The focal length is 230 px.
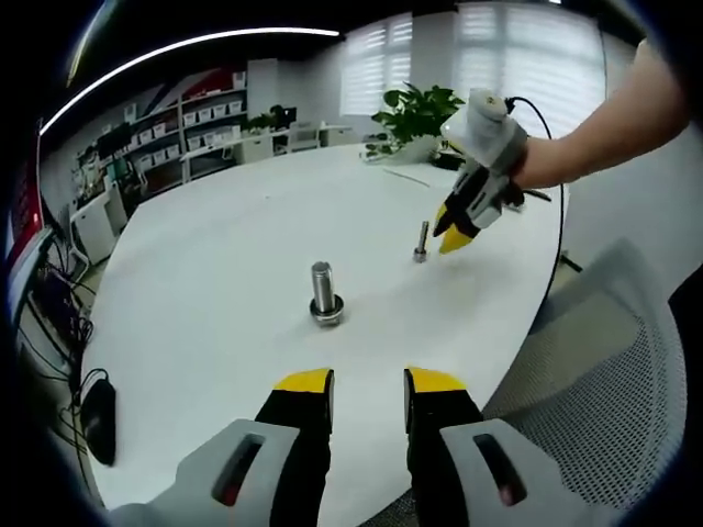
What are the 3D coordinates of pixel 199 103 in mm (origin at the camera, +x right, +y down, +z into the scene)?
(-3913, -3881, 3398)

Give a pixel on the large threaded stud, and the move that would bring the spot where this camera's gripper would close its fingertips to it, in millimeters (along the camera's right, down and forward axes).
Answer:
(324, 292), offset (-36, -26, 97)

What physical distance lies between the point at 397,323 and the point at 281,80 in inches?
244.26

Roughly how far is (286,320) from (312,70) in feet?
19.776

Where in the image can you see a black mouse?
[97, 408]

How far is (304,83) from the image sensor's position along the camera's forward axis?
4.179 m

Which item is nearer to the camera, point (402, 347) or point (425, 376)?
point (425, 376)

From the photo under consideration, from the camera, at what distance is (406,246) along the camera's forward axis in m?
0.369

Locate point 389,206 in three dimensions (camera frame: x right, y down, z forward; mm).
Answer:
(54, -132, 493)

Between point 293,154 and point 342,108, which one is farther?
point 342,108

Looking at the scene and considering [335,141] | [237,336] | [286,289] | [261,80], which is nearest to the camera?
[237,336]

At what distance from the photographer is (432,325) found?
0.244 meters

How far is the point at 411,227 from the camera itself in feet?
1.383

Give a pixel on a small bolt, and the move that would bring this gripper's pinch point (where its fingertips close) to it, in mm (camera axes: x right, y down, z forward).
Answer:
[422,240], offset (84, -88, 198)

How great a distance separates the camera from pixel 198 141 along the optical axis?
381.1cm

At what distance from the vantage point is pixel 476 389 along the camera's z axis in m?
0.181

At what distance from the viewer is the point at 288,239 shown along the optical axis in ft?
1.244

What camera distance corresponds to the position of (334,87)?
12.084 ft

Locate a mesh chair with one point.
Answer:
[615, 362]

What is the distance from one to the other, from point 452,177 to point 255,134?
3384 millimetres

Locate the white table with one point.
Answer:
(209, 320)

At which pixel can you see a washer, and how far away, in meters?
(326, 320), 0.233 meters

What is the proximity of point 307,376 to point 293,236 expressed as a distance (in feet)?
1.063
